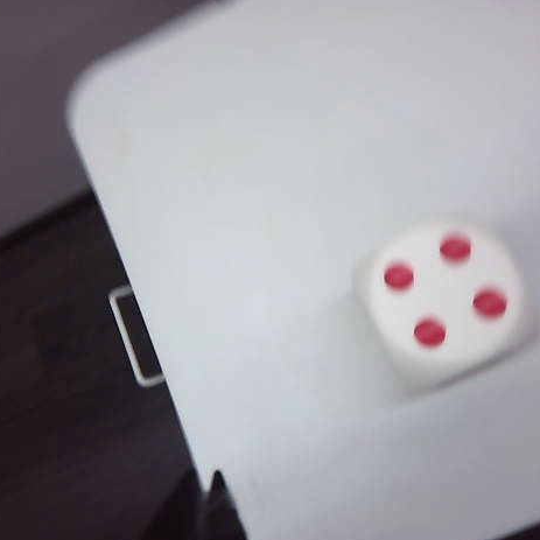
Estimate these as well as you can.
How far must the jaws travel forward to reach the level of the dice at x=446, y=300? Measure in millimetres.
It's 168 mm.
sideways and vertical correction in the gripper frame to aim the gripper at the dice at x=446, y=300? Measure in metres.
You'd move 0.106 m right and 0.061 m down.
